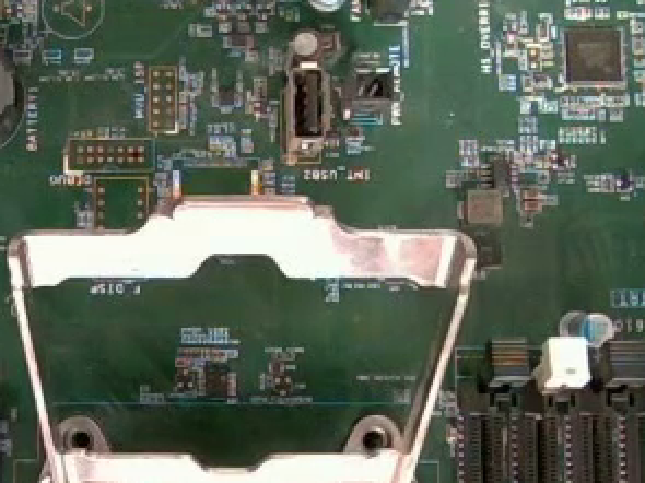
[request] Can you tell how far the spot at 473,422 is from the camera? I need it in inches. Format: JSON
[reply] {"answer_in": 6.5}
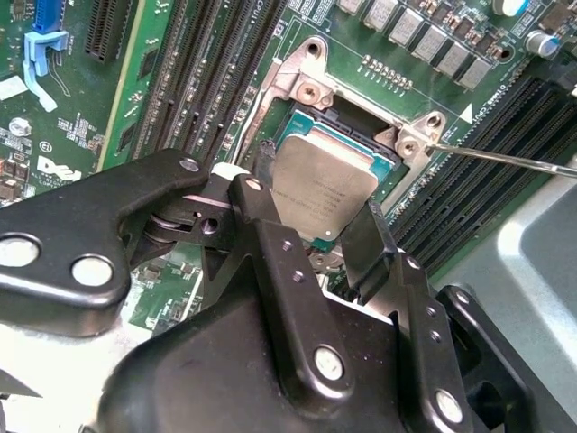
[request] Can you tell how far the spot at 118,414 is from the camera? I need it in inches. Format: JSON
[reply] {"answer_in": 1.9}
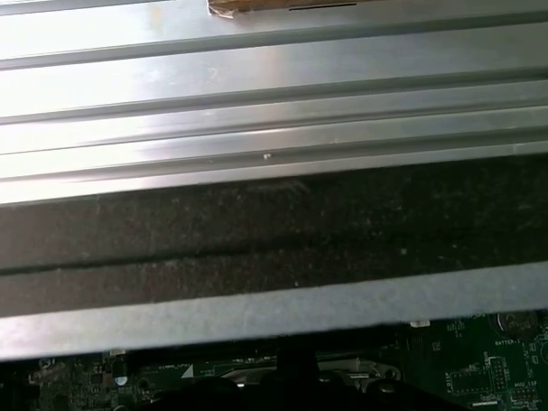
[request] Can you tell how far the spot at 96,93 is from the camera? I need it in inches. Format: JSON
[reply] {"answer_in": 9.0}
